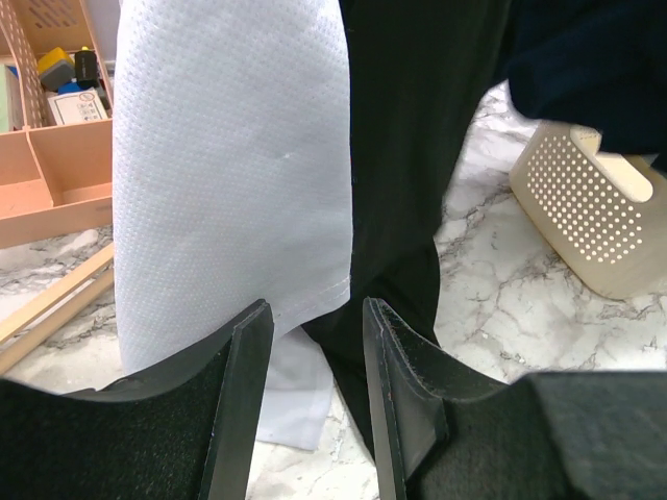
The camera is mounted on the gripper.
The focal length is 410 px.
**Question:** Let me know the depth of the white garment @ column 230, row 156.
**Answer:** 11.3 cm

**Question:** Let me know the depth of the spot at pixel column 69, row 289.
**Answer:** 36.1 cm

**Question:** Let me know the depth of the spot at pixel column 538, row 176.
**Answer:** 53.3 cm

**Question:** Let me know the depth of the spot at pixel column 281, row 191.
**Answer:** 12.7 cm

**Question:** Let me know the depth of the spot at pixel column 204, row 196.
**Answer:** 11.6 cm

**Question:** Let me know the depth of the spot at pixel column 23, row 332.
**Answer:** 36.0 cm

